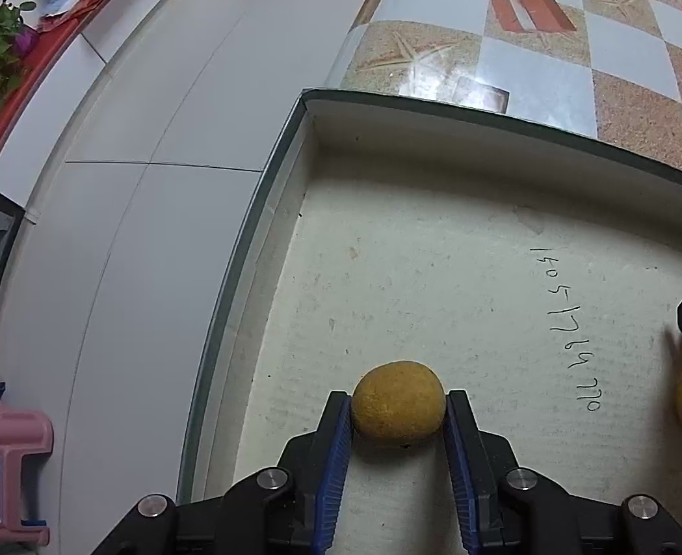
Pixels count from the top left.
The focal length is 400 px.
(1) quick q: the surface at (187, 245) farther from cam than the surface at (443, 227)? (Y/N)
Solution: Y
(2) quick q: the surface at (670, 457) farther from cam than the surface at (158, 254)? (Y/N)
Solution: N
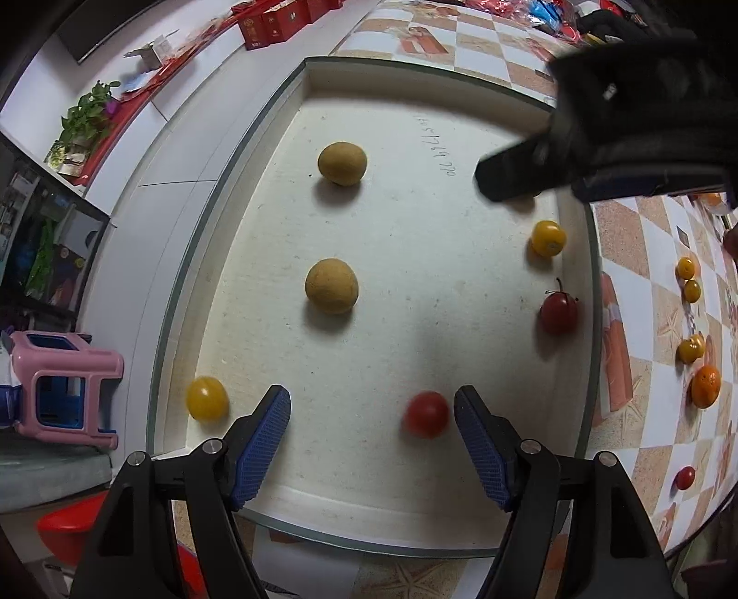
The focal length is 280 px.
(3) quick q: the surface at (432, 535) farther from cam than the surface at (501, 164)? (Y/N)
Solution: Y
(4) quick q: the surface at (173, 213) farther from cam than the surface at (377, 79)? (Y/N)
Solution: Y
